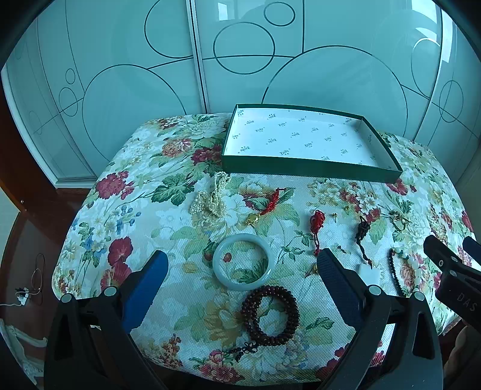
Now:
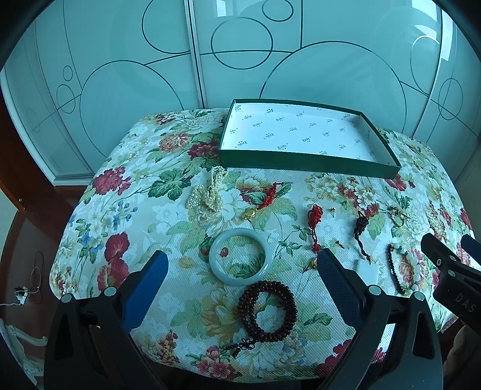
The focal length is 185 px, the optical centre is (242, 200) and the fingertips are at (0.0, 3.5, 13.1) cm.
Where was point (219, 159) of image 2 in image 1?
[222, 164]
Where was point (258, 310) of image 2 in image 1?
[261, 314]
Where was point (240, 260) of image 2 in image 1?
[243, 265]
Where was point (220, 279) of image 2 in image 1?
[223, 284]
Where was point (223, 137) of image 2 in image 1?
[226, 142]
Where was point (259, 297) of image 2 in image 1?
[262, 301]
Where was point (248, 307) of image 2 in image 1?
[251, 311]
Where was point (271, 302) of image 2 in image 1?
[273, 307]
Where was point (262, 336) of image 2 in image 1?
[264, 340]
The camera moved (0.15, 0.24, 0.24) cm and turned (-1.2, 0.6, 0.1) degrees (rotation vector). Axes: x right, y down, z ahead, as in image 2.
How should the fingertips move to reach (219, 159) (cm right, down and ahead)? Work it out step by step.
Match in image 1: (222, 164)
Lens distortion: small
Without the rotation = (222, 164) rotated by (1.2, -0.6, -0.1) degrees = (220, 160)
Parallax in x = 220 − 219 = 1 px, too small to triangulate
Estimated depth ≈ 27.7 cm
Right of the camera ≈ -3.5 cm
Down from the camera ≈ -6.4 cm
Offset = (right, down, depth) − fingertips = (-3.5, -6.4, 27.7) − (0.0, 3.5, 13.1) = (-3.5, -9.9, 14.6) cm
If I closed now, would that point be between the fingertips? no
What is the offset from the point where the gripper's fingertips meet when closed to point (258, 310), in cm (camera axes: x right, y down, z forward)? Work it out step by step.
Match in image 1: (261, 314)
Lens distortion: too large to triangulate
Estimated depth ≈ 16.6 cm
Right of the camera ≈ 1.6 cm
Down from the camera ≈ 11.3 cm
Offset = (right, down, depth) − fingertips = (1.6, 11.3, 16.6) − (0.0, 3.5, 13.1) = (1.6, 7.8, 3.5) cm
If I closed now, would that point be between the fingertips? no
